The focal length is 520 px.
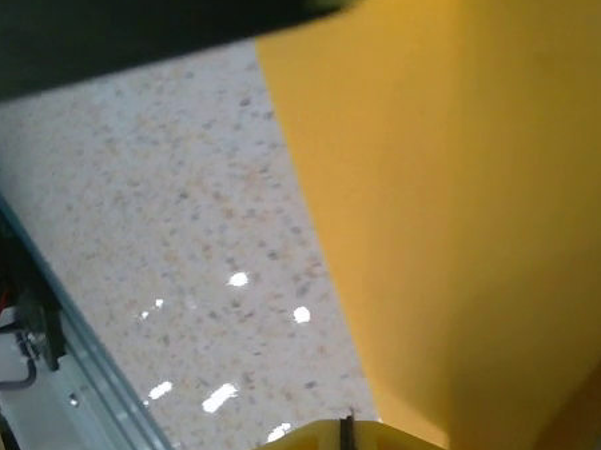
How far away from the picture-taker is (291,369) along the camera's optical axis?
0.142m

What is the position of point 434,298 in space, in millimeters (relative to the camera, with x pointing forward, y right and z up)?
(95, 25, -14)

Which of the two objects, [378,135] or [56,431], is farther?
[56,431]

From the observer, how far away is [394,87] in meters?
0.092

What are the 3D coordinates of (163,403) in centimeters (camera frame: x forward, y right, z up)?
(23.6, -6.1, -8.1)

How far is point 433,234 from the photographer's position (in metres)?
0.092

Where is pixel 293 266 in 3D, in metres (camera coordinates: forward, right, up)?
(0.129, -0.002, -0.010)

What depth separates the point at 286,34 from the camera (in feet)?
0.363

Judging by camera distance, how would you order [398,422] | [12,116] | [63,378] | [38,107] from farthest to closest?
1. [63,378]
2. [12,116]
3. [38,107]
4. [398,422]

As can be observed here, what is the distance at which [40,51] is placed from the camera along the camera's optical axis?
0.107ft

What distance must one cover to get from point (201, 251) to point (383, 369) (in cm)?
7.8

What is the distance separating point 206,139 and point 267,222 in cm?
3.2

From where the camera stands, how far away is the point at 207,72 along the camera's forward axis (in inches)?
5.44

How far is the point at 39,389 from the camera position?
0.492 metres

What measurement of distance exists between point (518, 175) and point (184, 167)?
10.8 centimetres

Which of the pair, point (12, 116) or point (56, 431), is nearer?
point (12, 116)

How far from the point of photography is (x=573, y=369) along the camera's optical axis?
0.076 m

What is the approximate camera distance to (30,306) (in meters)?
0.370

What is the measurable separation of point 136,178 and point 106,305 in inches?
3.88

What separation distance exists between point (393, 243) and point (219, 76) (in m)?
0.065

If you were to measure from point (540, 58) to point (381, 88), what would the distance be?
3.0 centimetres

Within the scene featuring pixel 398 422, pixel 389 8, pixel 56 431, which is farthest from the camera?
pixel 56 431

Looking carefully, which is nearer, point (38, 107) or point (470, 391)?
point (470, 391)
